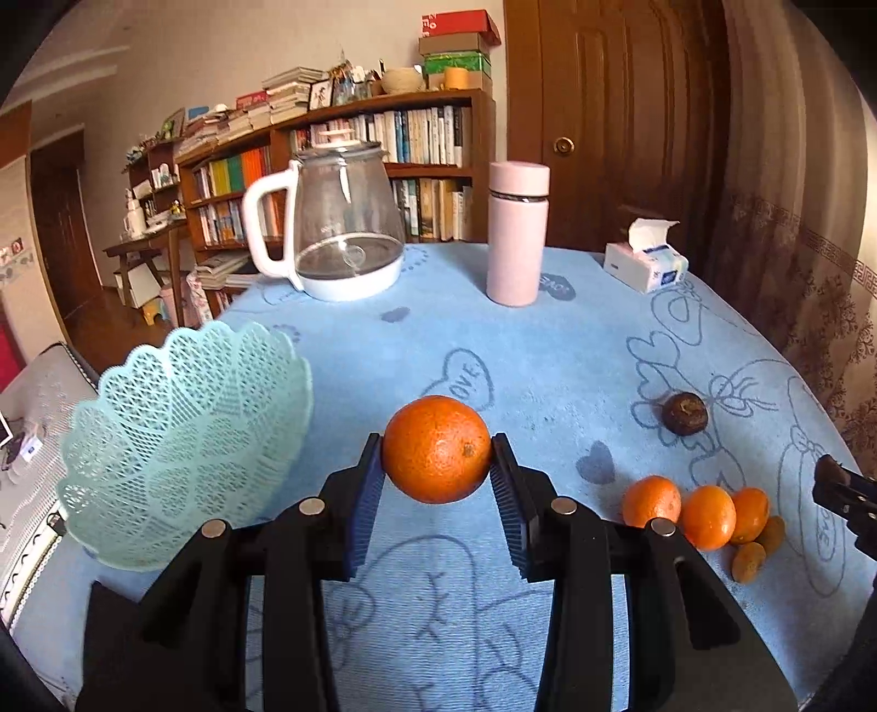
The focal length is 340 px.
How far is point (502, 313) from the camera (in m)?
0.363
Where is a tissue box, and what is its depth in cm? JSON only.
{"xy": [644, 263], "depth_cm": 39.5}
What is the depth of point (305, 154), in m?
0.311
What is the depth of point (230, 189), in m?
1.307
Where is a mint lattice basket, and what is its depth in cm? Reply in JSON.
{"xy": [190, 434], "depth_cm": 21.3}
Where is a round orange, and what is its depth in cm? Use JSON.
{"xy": [437, 441], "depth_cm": 10.2}
